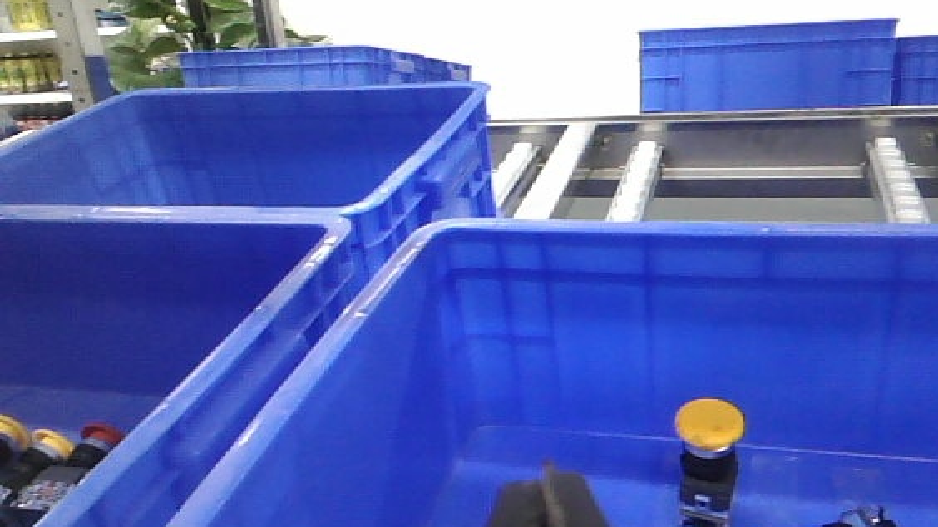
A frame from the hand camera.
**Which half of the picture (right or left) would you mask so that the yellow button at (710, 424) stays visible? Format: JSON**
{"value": "left"}

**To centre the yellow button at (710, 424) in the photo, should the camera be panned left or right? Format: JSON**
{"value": "right"}

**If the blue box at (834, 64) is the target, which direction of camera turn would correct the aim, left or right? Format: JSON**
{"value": "right"}

